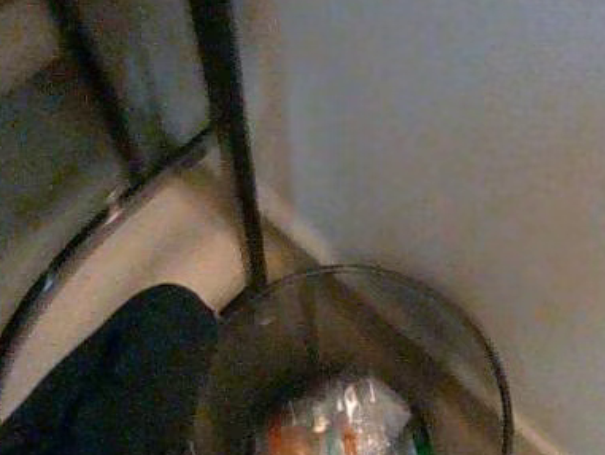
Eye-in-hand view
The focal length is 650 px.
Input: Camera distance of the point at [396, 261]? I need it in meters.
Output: 0.568m or so.
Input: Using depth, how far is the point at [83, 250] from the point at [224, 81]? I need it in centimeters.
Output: Somewhere around 15.0cm.
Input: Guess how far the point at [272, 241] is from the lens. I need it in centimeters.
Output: It's 72.4cm away.
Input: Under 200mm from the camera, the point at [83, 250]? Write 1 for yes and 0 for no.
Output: 0
